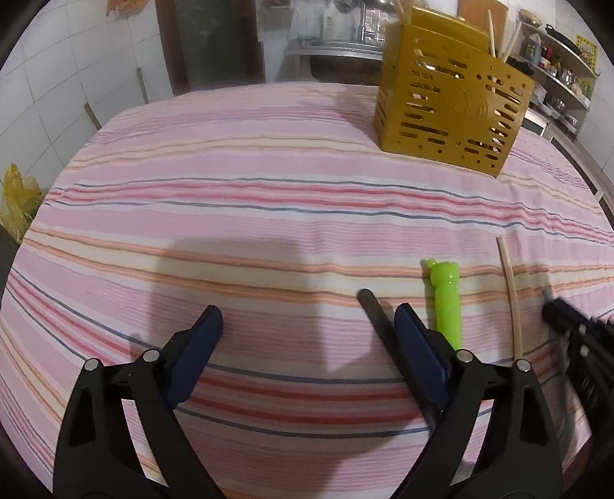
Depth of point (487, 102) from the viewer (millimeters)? 141 mm
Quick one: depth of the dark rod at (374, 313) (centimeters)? 12 cm
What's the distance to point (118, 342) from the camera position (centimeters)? 10 cm
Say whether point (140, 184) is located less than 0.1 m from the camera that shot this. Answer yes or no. no
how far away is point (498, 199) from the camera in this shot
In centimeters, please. 17 cm
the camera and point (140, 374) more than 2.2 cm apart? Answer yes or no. yes
